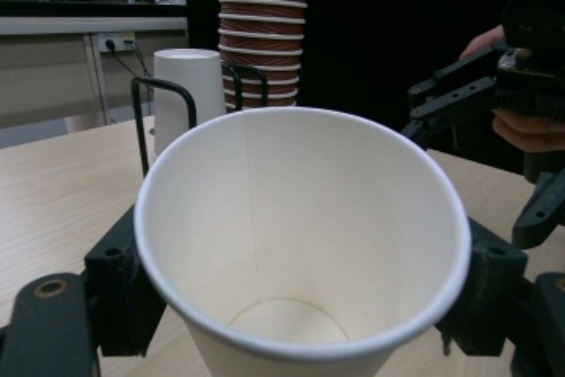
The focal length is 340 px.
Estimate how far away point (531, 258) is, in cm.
28.5
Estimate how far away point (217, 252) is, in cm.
11.3
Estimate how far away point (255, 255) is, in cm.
13.6
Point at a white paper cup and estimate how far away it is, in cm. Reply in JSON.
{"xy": [303, 239], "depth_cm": 13.0}
